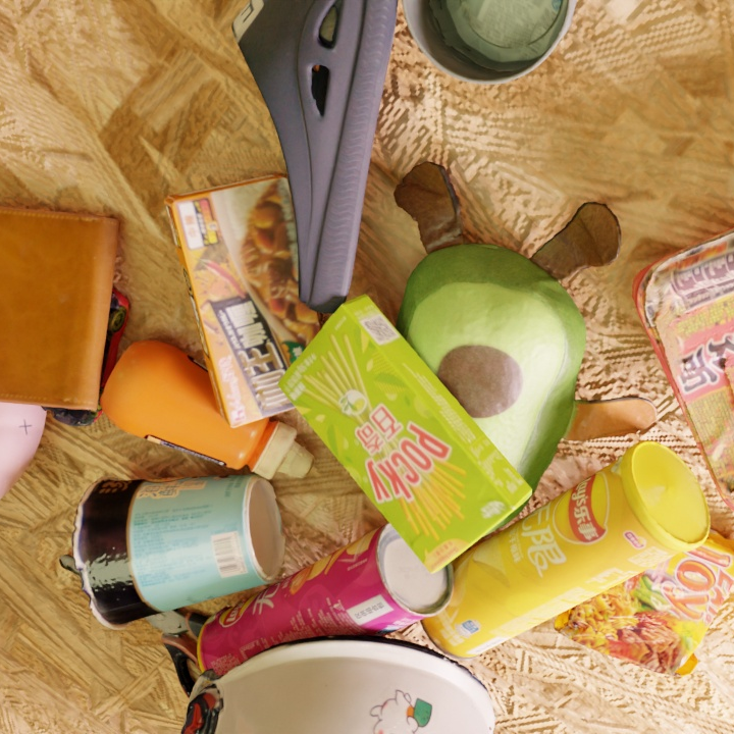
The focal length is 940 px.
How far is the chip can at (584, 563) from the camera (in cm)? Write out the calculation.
Edge pixels: (422, 625), (701, 488)
Physical size parallel to the image plane ~ 20.7 cm
Size in the image = sqrt((701 - 422)**2 + (625 - 488)**2) = 311 px
Depth = focal length * physical size / size in the image = 940 * 20.7 / 311 = 62.6 cm
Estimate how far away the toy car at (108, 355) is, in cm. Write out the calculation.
Edge pixels: (127, 296), (56, 420)
Physical size parallel to the image plane ~ 10.1 cm
Size in the image = sqrt((127 - 56)**2 + (420 - 296)**2) = 143 px
Depth = focal length * physical size / size in the image = 940 * 10.1 / 143 = 66.4 cm
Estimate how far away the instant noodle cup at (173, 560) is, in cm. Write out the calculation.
Edge pixels: (63, 564), (277, 502)
Physical size parallel to the image plane ~ 16.2 cm
Size in the image = sqrt((277 - 63)**2 + (564 - 502)**2) = 223 px
Depth = focal length * physical size / size in the image = 940 * 16.2 / 223 = 68.3 cm
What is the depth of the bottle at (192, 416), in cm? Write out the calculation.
Edge pixels: (105, 385), (313, 457)
Physical size parallel to the image plane ~ 15.5 cm
Size in the image = sqrt((313 - 105)**2 + (457 - 385)**2) = 220 px
Depth = focal length * physical size / size in the image = 940 * 15.5 / 220 = 66.2 cm
